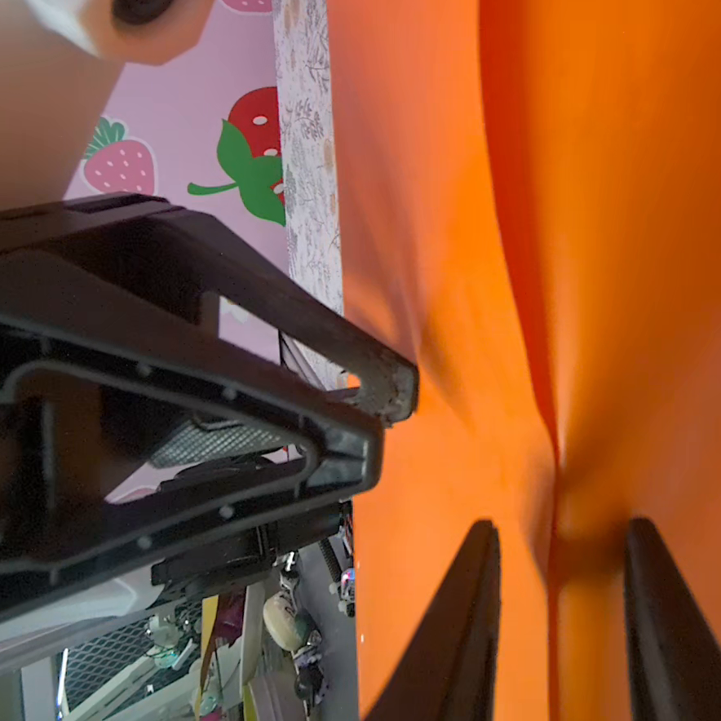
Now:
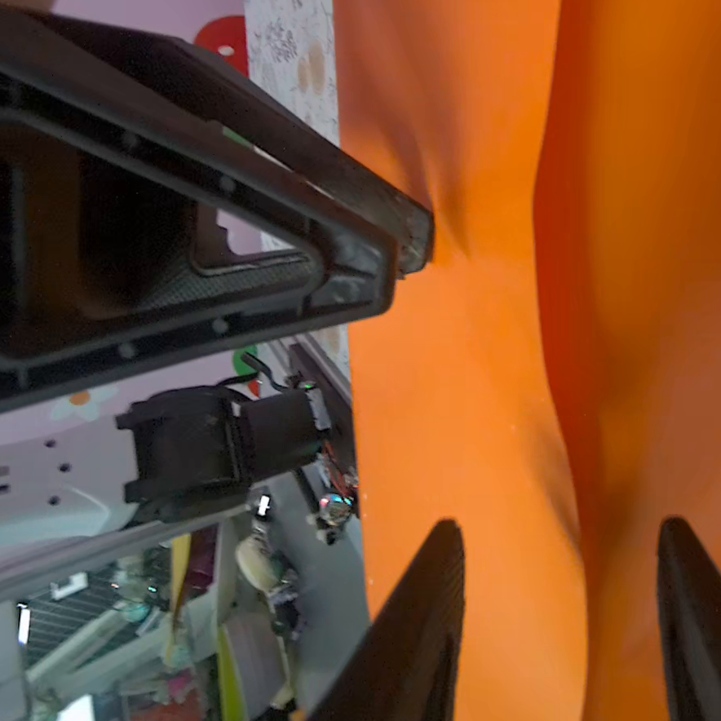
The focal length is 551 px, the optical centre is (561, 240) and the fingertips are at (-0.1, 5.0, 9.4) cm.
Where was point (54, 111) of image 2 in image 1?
[78, 355]
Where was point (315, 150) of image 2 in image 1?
[310, 321]
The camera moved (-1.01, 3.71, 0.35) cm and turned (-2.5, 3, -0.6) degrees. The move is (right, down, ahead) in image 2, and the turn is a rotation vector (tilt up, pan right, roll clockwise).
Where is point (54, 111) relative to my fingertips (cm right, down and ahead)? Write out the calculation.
Same point in image 1: (78, 355)
Lens distortion: small
Corrected for the turn = (78, 355) rotated by (2.5, -3, 0.6) degrees = (28, 330)
Parallax in y = 330 - 111 = 219 px
Pixels from centre = 330 - 240 = 90 px
Depth = (focal length * move down - pixels from centre * move ahead) / parallax = (551 * 3.71 - 90 * 0.35) / 219 = (2044.21 - 31.5) / 219 = 2012.71 / 219 = 9.2 cm
Right of the camera ≈ -8.5 cm
Down from the camera ≈ -2.0 cm
Offset = (right, down, depth) - fingertips = (-8.5, -2.0, 9.2) - (-0.1, 5.0, 9.4) = (-8.4, -7.0, -0.2) cm
Would the fingertips close on that exact spot? no
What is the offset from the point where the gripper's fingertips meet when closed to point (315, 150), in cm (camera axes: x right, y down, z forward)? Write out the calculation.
Same point in image 1: (310, 321)
Lens distortion: small, but non-square pixels can throw off triangulation
Depth ≈ 13.4 cm
Right of the camera = (x - centre x) * depth / focal length = (315 - 561) * 13.4 / 551 = -6.0 cm
Down from the camera = (y - centre y) * depth / focal length = (150 - 240) * 13.4 / 551 = -2.2 cm
Offset = (right, down, depth) - fingertips = (-6.0, -2.2, 13.4) - (-0.1, 5.0, 9.4) = (-5.9, -7.2, 4.0) cm
Would the fingertips close on that exact spot? no
